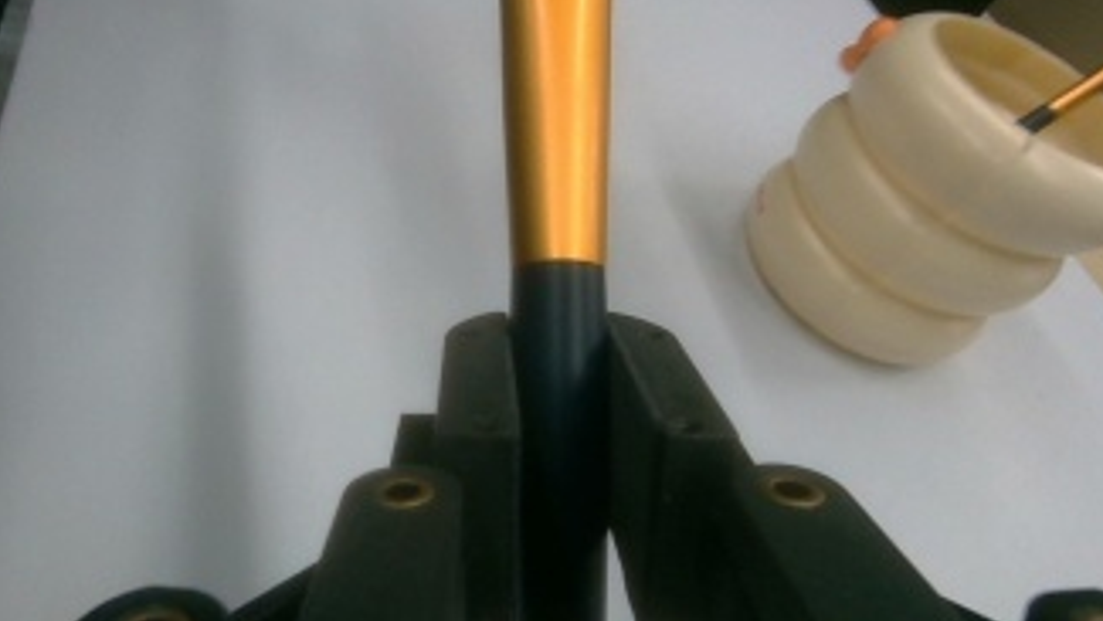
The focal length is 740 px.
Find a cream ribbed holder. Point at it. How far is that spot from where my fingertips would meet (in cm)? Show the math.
Where the fingertips would meet: pixel (542, 369), depth ~ 11.2 cm
Cream ribbed holder: pixel (921, 215), depth ~ 23.9 cm
Forward = object depth - fingertip depth = 23.9 - 11.2 = 12.7 cm
Right of the fingertips ~ 13.3 cm
Down from the fingertips ~ -4.3 cm
Distance = sqrt(forward**2 + right**2 + down**2) = sqrt(12.7**2 + 13.3**2 + (-4.3)**2) = 18.9 cm
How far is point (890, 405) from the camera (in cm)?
27.8
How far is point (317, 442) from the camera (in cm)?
19.9
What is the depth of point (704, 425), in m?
0.07
